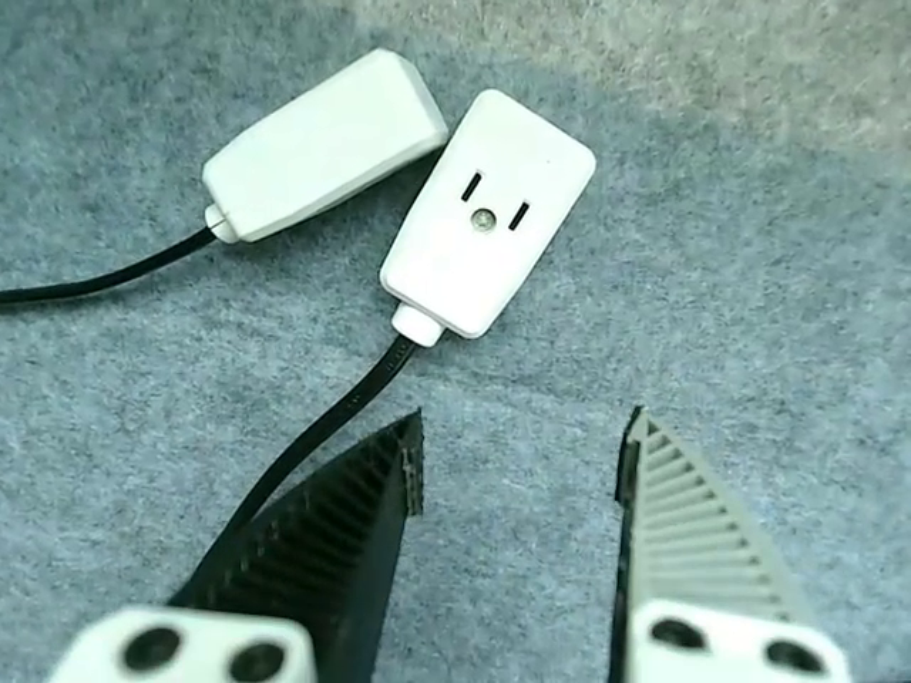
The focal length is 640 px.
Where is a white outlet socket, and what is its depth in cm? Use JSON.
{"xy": [488, 214], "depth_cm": 14.7}
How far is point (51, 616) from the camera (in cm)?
21.0
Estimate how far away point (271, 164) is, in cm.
14.3
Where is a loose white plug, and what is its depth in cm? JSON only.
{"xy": [325, 144], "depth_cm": 14.2}
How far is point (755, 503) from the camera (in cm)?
18.2
